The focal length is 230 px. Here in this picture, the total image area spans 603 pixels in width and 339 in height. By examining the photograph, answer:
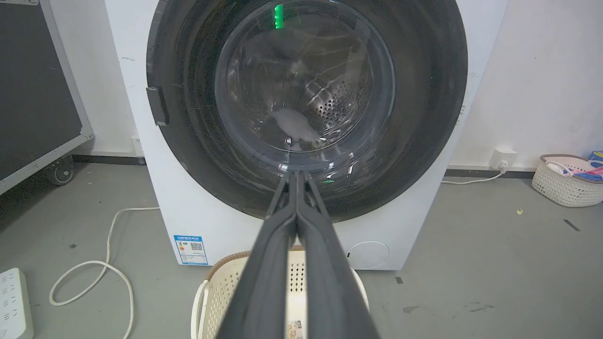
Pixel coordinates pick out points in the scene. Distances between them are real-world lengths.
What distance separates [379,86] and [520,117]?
101.9 centimetres

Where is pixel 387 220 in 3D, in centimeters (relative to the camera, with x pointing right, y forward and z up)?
(20.6, 53.4, -12.9)

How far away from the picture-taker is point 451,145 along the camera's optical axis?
17.32 inches

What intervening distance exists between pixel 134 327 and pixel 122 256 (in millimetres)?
240

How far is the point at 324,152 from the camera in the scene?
0.48 m

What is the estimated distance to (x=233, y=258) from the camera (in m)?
0.50

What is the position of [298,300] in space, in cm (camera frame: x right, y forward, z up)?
(-0.2, 56.2, -33.5)

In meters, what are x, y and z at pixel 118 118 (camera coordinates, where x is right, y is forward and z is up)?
(-0.806, 0.989, 0.208)

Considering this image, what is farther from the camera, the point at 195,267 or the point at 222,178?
the point at 195,267

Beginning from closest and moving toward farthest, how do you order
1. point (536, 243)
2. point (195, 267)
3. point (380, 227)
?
point (380, 227)
point (195, 267)
point (536, 243)

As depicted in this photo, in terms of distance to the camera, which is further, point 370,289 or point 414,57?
point 370,289

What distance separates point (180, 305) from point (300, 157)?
18.50 inches

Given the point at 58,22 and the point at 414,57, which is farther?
the point at 58,22

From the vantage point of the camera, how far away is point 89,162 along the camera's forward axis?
3.600 feet

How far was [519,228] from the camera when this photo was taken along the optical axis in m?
0.83

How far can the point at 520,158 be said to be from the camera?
1.08m

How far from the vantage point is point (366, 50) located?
0.38 m

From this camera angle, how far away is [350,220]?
535 mm

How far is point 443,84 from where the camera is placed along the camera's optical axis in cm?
34.3

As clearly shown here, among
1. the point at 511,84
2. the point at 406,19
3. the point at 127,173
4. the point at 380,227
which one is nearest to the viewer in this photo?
the point at 406,19

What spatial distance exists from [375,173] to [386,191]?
43 mm

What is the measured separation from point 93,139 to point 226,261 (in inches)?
40.44

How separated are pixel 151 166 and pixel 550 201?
152.4 cm
